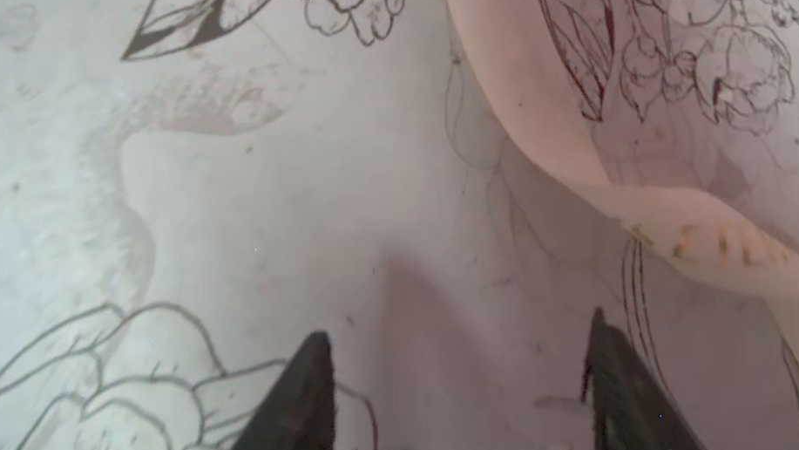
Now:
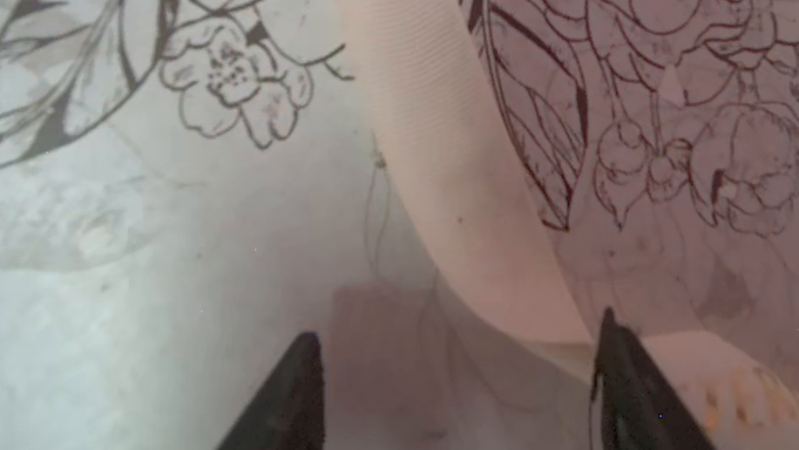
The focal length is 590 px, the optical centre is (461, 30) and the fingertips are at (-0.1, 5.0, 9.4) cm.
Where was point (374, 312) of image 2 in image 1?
[453, 180]
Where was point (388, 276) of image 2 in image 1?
[463, 152]
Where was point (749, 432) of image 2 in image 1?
[752, 269]
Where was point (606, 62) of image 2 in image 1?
out of view
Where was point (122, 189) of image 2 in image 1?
[262, 72]
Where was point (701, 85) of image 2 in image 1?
[702, 9]
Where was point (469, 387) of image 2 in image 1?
[527, 245]
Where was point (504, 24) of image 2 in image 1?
out of view
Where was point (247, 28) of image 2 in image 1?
out of view
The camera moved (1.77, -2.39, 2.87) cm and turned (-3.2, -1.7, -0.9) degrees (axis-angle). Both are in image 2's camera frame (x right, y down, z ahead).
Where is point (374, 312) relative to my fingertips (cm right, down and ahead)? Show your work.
Match in image 1: (453, 180)
Lens distortion: small
Corrected for the turn = (453, 180) rotated by (3.2, 1.7, 0.9) degrees = (468, 145)
Parallax in y = 145 - 312 = -167 px
Pixels from centre = 145 - 30 = 115 px
Depth = (focal length * move down - pixels from centre * move ahead) / parallax = (590 * (-2.39) - 115 * 2.87) / (-167) = (-1410.1 - 330.05) / (-167) = -1740.15 / (-167) = 10.4 cm
Right of the camera ~ -1.5 cm
Down from the camera ~ 4.7 cm
Offset = (right, down, depth) - fingertips = (-1.5, 4.7, 10.4) - (-0.1, 5.0, 9.4) = (-1.4, -0.3, 1.0) cm
Would the fingertips close on that exact spot? maybe
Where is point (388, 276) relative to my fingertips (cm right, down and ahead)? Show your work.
Match in image 1: (463, 152)
Lens distortion: small
Corrected for the turn = (463, 152) rotated by (3.2, 1.7, 0.9) degrees = (479, 118)
Parallax in y = 118 - 276 = -158 px
Pixels from centre = 118 - 30 = 88 px
Depth = (focal length * move down - pixels from centre * move ahead) / parallax = (590 * (-2.39) - 88 * 2.87) / (-158) = (-1410.1 - 252.56) / (-158) = -1662.66 / (-158) = 10.5 cm
Right of the camera ~ -1.3 cm
Down from the camera ~ 4.1 cm
Offset = (right, down, depth) - fingertips = (-1.3, 4.1, 10.5) - (-0.1, 5.0, 9.4) = (-1.2, -0.9, 1.1) cm
Would the fingertips close on that exact spot? maybe
